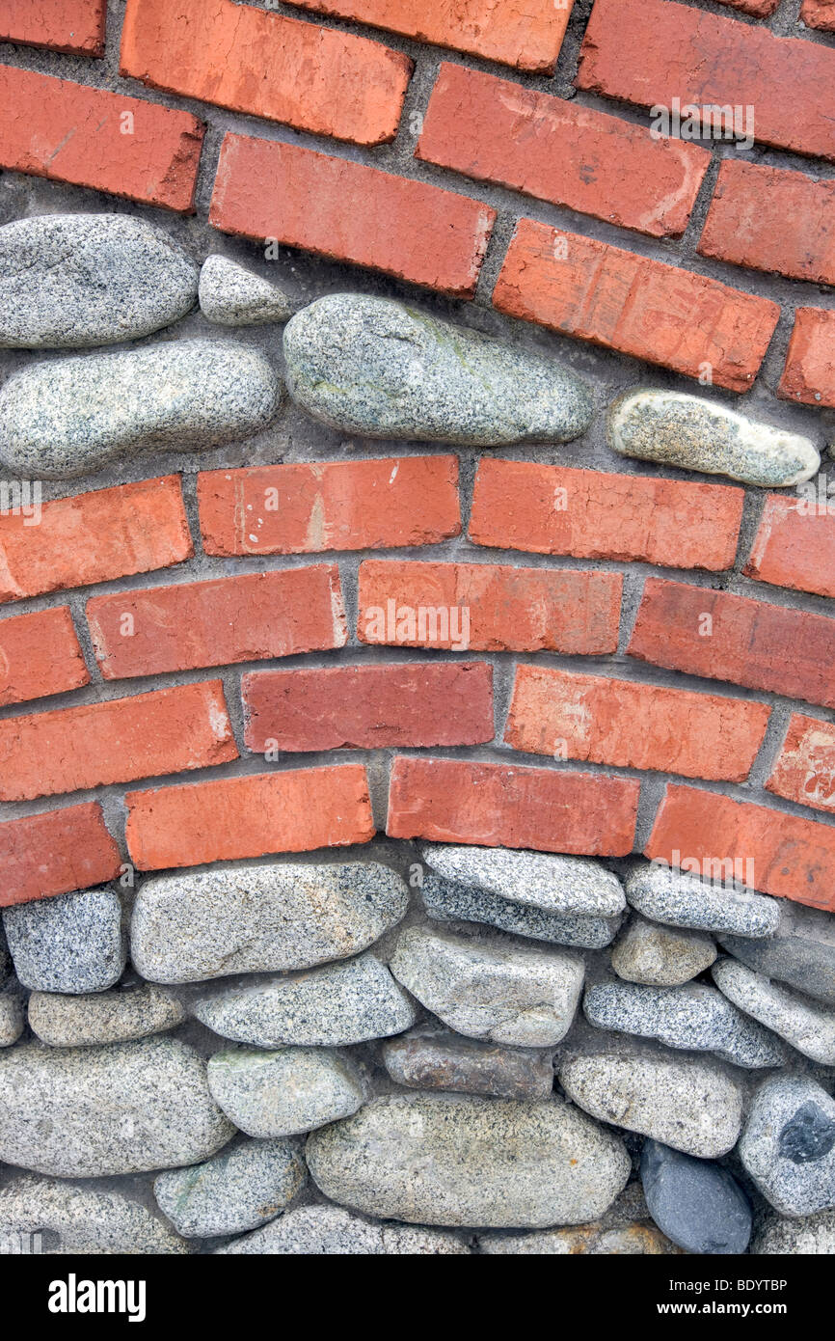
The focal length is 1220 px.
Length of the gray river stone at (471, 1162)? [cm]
25.5 cm

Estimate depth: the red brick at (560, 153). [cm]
87.6 cm

